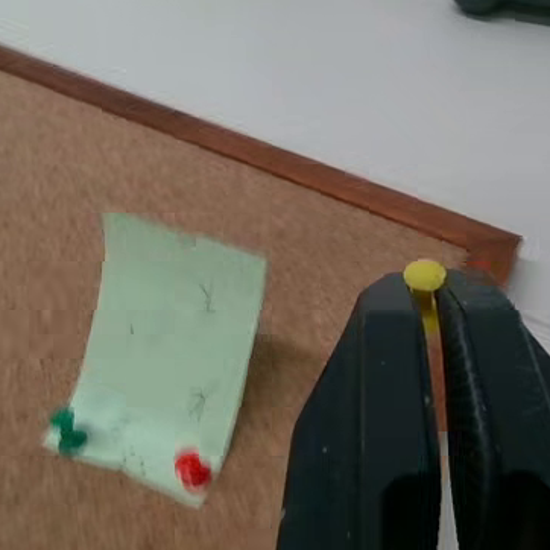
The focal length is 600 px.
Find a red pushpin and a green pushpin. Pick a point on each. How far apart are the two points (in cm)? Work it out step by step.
Red pushpin: at (195, 473), depth ≈ 16.6 cm
Green pushpin: at (73, 438), depth ≈ 16.7 cm
Offset in the image plane ≈ 3.6 cm
Depth offset = 16.7 − 16.6 = 0.1 cm
Straight-line distance = √(offset in the image plane² + depth offset²) = √(3.6² + 0.1²) = 3.6 cm
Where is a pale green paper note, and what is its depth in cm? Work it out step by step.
Pixel: (158, 392)
Edges: (135, 479), (188, 234)
Span in the image = √((188 − 135)² + (479 − 234)²) = 251 px
Real span ≈ 7.0 cm
Depth = focal length × real span ÷ span in the image = 600 × 7.0 ÷ 251 = 16.7 cm
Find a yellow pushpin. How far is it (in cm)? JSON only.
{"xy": [424, 275], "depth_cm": 9.3}
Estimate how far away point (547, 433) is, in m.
0.062
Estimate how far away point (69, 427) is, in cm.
16.6
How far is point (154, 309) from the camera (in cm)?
18.1
